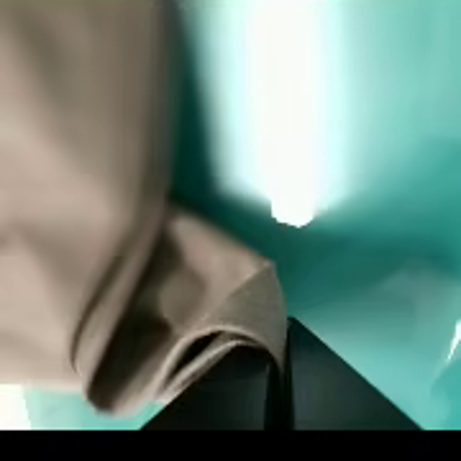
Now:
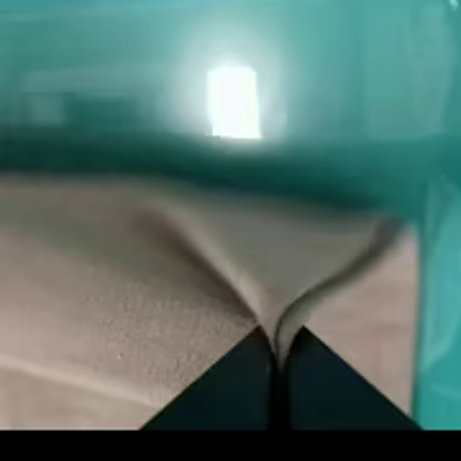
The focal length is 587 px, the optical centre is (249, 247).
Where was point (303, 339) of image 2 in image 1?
on the gripper
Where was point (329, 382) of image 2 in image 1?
on the gripper
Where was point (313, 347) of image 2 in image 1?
on the gripper
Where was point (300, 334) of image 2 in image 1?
on the gripper
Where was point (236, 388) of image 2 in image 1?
on the gripper
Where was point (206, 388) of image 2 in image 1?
on the gripper
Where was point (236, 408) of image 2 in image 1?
on the gripper
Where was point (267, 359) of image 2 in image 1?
on the gripper
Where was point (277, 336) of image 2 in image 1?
on the gripper
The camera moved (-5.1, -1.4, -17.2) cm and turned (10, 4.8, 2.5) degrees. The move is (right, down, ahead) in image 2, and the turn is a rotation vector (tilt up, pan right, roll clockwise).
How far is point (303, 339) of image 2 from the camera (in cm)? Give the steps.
Same point in image 1: it moves with the camera, so can't triangulate
Depth ≈ 15.1 cm
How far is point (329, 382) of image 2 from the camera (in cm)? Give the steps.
Same point in image 1: it moves with the camera, so can't triangulate
Depth ≈ 12.4 cm
